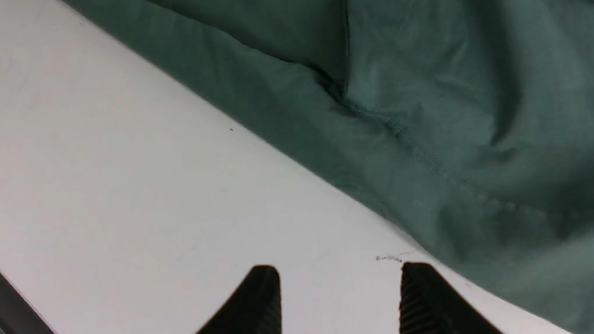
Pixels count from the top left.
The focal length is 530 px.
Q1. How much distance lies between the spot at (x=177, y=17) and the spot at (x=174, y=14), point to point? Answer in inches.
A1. 0.1

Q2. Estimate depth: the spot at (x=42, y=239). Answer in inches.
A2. 13.8

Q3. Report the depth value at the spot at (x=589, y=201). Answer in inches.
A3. 13.1

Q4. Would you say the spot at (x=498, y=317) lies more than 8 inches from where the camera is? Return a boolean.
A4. True

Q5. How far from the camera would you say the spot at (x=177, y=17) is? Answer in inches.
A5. 14.1

